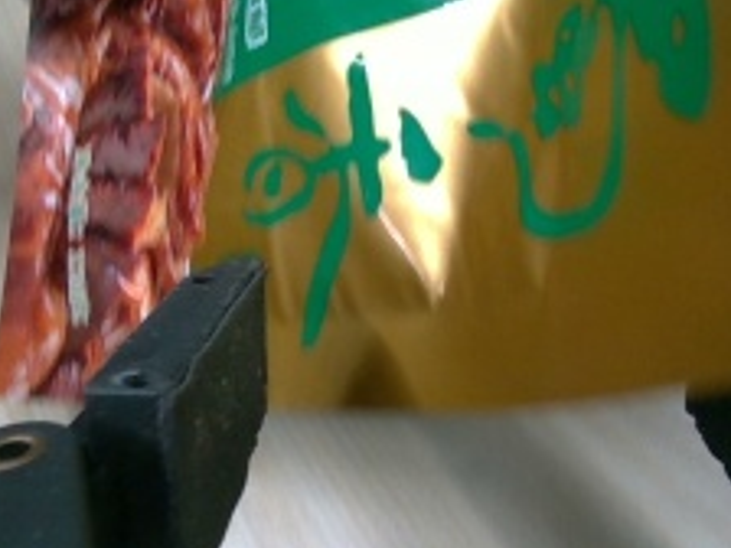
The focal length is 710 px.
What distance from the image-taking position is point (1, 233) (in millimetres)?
271

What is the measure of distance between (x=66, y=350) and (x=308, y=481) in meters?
0.082

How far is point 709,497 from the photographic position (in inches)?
5.08

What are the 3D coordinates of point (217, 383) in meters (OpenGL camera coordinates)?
(-0.016, -0.012, -0.080)

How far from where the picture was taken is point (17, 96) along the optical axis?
33.8 centimetres

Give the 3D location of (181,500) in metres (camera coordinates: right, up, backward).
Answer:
(-0.018, -0.022, -0.070)

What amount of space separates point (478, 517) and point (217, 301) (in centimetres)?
8.2

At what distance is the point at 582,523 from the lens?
13.5 centimetres

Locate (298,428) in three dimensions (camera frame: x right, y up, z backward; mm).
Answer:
(-15, -37, -171)

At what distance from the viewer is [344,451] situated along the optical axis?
0.535ft

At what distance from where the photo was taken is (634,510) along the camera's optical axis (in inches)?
5.22

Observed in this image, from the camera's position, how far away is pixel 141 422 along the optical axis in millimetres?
67

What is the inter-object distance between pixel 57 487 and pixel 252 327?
3.6 cm

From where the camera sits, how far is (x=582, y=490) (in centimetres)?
13.8

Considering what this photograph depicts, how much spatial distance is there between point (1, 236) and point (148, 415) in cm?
23.5

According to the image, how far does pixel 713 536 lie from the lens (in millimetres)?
125

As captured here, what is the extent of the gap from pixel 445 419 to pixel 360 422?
2.0 centimetres

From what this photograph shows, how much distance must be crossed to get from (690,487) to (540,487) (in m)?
0.028
